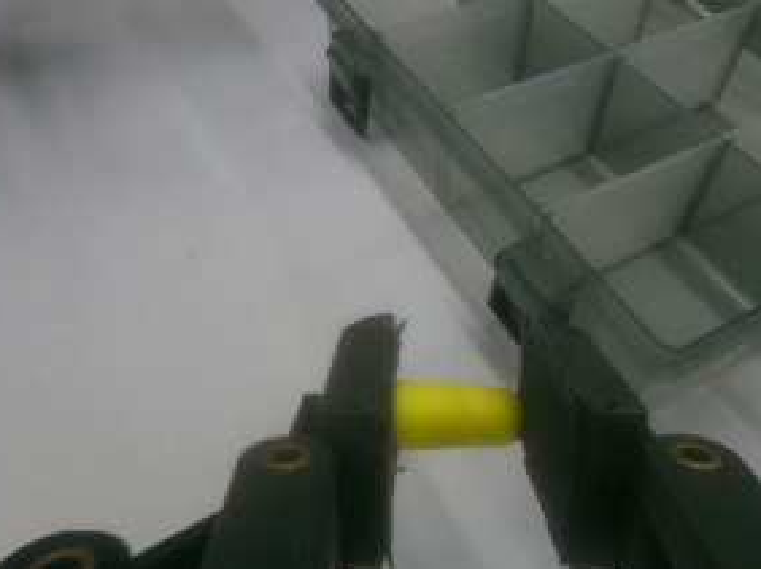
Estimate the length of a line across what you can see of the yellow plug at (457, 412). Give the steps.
Actual size: about 1.0 cm
Edge pixels: (457, 384), (457, 446)
Apparent size = 446 - 384 = 62 px
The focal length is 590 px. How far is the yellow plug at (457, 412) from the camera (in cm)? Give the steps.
Depth = focal length * actual size / apparent size = 590 * 1.0 / 62 = 9.5 cm
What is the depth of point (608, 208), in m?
0.160
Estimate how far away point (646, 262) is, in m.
0.190
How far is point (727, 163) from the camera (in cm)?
16.6
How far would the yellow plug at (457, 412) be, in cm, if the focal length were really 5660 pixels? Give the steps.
Depth = focal length * actual size / apparent size = 5660 * 1.0 / 62 = 91.3 cm
